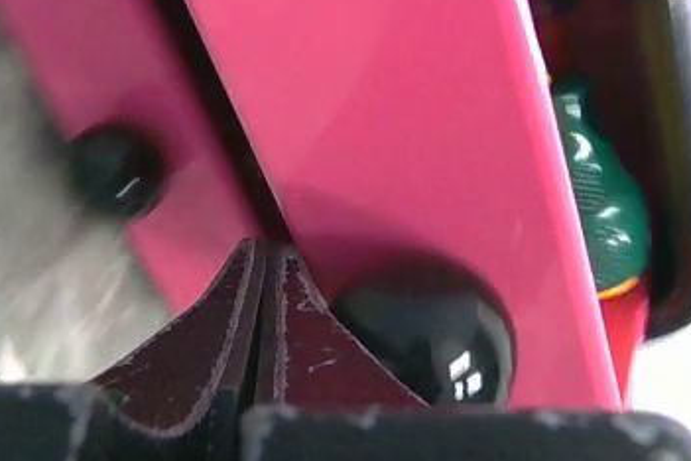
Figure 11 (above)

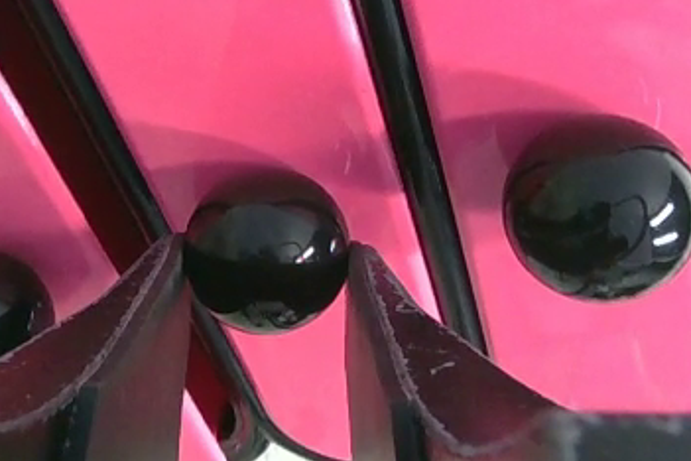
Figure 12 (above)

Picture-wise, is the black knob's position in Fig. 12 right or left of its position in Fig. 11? Right.
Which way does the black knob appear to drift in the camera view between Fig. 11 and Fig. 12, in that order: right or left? Right.
